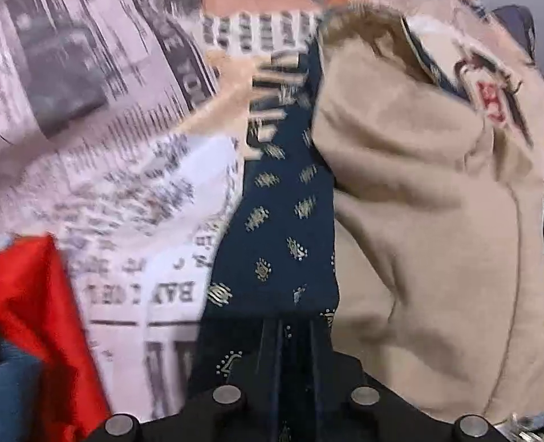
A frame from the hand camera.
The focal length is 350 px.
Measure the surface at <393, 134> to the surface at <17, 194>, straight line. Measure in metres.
Around 0.266 metres
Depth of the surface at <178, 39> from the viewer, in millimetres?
Around 257 millimetres
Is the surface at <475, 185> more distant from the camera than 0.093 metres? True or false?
True
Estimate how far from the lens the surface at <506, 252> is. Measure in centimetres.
Around 11.3 centimetres
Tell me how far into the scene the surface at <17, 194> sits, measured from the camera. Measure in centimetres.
Around 22.3 centimetres
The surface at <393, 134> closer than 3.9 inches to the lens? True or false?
False
